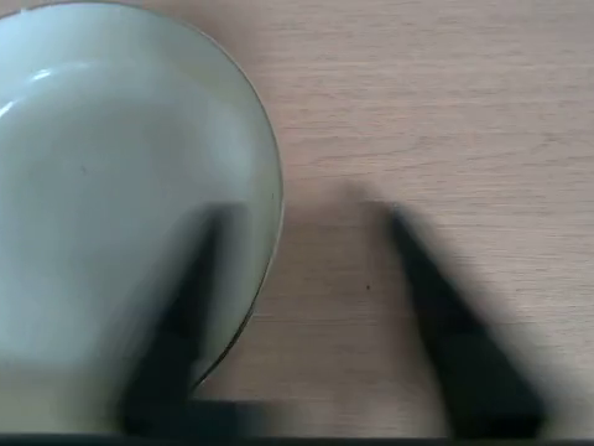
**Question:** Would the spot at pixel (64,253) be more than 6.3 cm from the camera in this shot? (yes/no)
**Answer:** Yes.

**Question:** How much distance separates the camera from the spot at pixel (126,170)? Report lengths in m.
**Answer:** It's about 0.140 m away.

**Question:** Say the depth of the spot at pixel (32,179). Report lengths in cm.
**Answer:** Roughly 13.8 cm.

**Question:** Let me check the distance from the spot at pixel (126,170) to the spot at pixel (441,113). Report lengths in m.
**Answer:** I get 0.116 m.

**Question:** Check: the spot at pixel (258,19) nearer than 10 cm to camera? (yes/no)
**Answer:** No.

